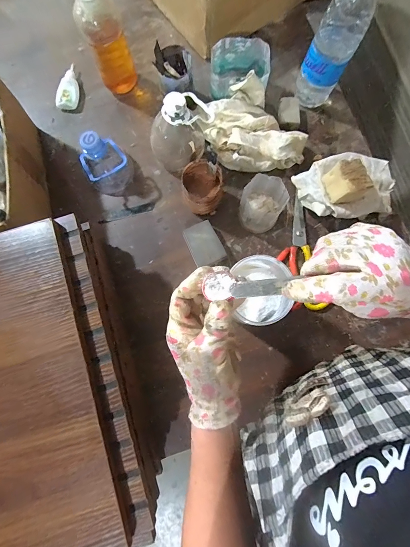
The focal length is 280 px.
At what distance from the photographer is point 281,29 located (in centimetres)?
56.6

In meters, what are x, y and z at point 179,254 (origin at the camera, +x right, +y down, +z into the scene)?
(-0.044, -0.032, 0.487)

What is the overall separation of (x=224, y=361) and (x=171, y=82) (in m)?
0.452

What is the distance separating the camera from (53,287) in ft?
1.076

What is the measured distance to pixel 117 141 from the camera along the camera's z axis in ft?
1.705

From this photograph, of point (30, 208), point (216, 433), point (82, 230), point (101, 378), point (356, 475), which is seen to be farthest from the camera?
point (30, 208)

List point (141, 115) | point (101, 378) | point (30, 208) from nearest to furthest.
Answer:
point (101, 378) → point (30, 208) → point (141, 115)

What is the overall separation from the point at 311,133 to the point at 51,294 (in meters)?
0.511

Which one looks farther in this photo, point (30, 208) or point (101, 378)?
point (30, 208)

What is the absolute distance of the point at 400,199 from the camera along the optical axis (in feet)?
2.414

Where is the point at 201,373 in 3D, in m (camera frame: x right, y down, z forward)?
(-0.004, 0.094, 0.265)

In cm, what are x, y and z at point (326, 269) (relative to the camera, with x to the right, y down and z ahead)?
(9.6, -0.3, 22.3)

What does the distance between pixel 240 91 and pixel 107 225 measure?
12.52 inches

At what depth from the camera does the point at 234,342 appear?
30.0 cm

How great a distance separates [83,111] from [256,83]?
12.72 inches

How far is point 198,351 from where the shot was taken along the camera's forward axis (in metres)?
0.266

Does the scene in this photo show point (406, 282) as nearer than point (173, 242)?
Yes

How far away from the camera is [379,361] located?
278 millimetres

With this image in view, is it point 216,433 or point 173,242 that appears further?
point 173,242

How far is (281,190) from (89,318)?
1.062 ft

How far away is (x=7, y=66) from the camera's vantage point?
58.4 cm

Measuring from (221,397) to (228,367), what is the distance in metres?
0.031

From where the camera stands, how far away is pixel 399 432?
0.190 m
